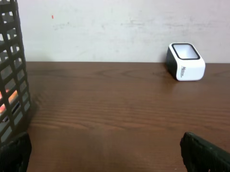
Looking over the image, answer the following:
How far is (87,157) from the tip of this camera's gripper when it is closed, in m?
0.193

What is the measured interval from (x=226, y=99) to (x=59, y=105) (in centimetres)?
43.0

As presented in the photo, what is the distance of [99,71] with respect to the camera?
540mm

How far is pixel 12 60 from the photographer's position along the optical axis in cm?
23.9

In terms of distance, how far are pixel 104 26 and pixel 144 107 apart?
12.87 inches

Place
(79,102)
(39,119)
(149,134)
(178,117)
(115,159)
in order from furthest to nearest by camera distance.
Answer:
(79,102) → (178,117) → (39,119) → (149,134) → (115,159)

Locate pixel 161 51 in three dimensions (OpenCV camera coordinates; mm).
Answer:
(173, -131, 598)

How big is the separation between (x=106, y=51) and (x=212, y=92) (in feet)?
1.202

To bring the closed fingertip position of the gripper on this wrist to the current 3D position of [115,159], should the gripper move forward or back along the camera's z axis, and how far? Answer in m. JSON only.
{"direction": "forward", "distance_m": 0.167}

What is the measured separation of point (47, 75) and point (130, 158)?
1.264 feet

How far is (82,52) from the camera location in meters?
0.591

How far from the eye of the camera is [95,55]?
597 millimetres

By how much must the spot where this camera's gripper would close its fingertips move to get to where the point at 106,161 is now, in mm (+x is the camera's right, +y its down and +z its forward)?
(-8, 93, 163)

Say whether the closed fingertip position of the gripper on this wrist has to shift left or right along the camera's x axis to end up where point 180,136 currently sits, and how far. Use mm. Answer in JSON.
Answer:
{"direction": "right", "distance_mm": 133}

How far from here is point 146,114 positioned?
0.361 meters

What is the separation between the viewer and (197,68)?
0.479 m

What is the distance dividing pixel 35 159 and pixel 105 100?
20.3 cm

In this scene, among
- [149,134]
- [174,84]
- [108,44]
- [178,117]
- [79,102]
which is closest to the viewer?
[149,134]

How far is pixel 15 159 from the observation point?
81mm

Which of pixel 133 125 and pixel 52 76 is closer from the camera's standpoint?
pixel 133 125

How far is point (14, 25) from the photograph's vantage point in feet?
0.776

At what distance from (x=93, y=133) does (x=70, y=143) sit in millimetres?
48

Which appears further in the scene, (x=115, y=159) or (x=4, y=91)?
(x=115, y=159)

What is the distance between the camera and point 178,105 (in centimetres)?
39.2

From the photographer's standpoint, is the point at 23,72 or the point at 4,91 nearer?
the point at 4,91

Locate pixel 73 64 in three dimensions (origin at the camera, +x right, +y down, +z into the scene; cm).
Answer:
(-16.0, -8.1, 58.3)

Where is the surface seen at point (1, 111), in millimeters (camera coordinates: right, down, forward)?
(-180, 40, 233)
